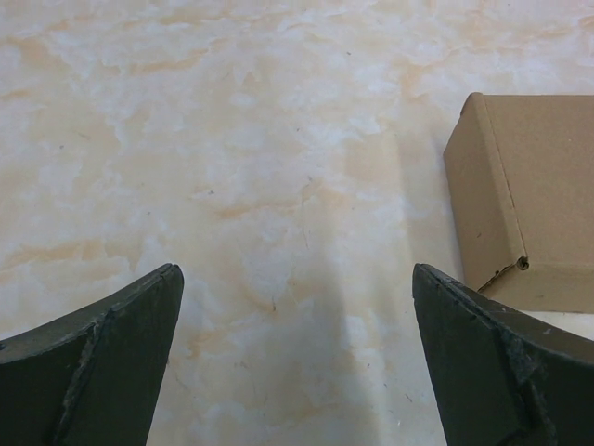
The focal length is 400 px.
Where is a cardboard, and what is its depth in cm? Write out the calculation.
Location: (562, 163)
Edges: (562, 311), (565, 96)
Apparent span = sqrt((565 - 562)^2 + (311 - 96)^2) = 215 px
Actual span: about 10.3 cm
Distance from the camera = focal length * actual span / apparent span = 400 * 10.3 / 215 = 19.2 cm
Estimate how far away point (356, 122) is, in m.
0.254
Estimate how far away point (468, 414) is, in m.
0.101
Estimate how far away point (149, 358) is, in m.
0.118
